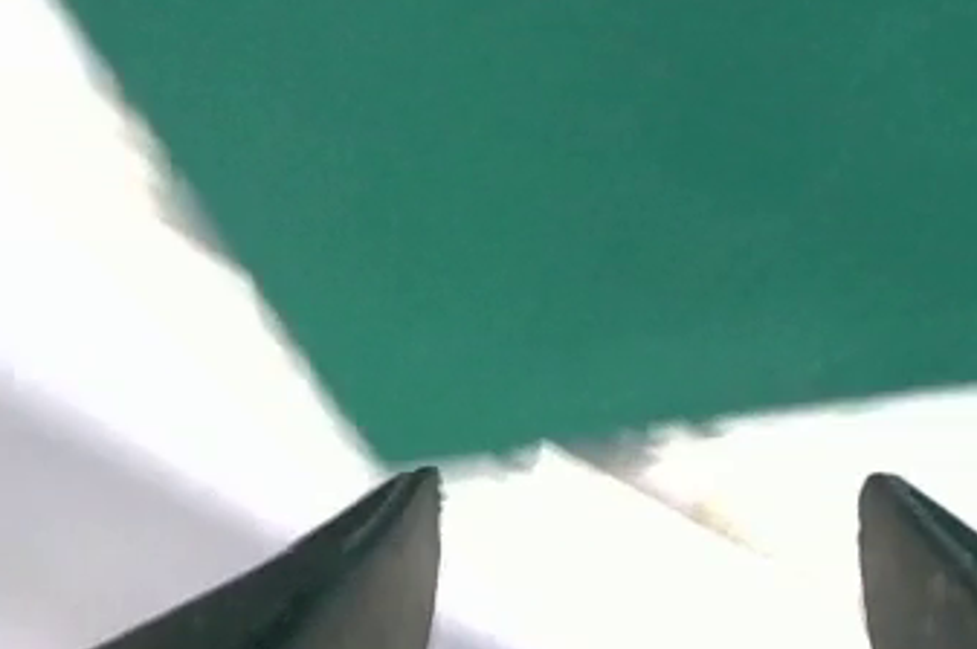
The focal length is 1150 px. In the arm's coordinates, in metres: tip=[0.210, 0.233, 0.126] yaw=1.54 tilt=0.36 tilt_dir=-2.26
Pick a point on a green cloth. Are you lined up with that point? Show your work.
Green cloth: pixel (639, 30)
Going straight down, the gripper lands at: (814, 109)
Gap right in the picture ≈ -0.037 m
Gap up in the picture ≈ 0.013 m
Picture right, in the arm's axes = (cos(yaw), sin(yaw)) = (cos(1.54), sin(1.54)) = (0.031, 1.000)
Picture up, in the arm's axes = (-sin(yaw), cos(yaw)) = (-1.000, 0.031)
Move = gap right · picture right + gap up · picture up = -0.037 · (0.031, 1.000) + 0.013 · (-1.000, 0.031) = (-0.014, -0.037) m
New position = tip + move = (0.210, 0.233) + (-0.014, -0.037) = (0.196, 0.196) m
Distance to move = √((-0.014)² + (-0.037)²) = 0.040 m
Lined up (within 0.02 m)? 0.040 ≥ 0.02, so no
